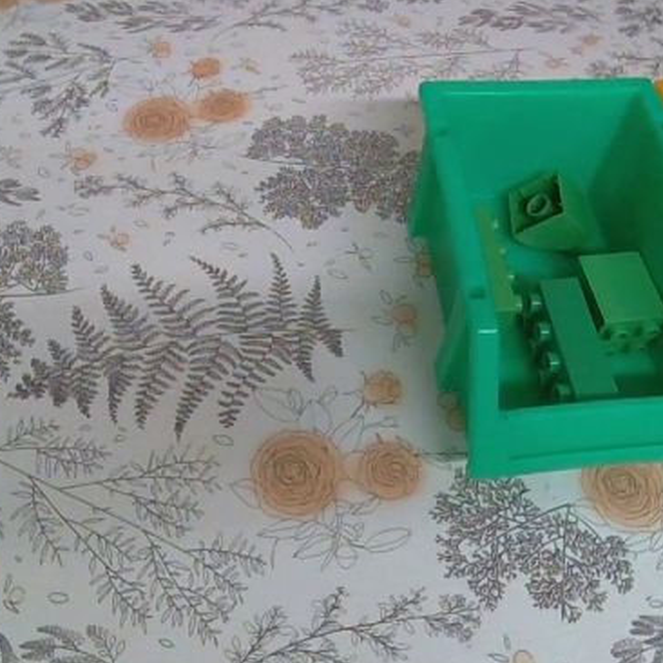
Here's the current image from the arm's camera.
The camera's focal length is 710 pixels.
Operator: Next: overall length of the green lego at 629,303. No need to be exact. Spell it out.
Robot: Five centimetres.
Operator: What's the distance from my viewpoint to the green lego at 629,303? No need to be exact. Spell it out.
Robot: Thirty-three centimetres.
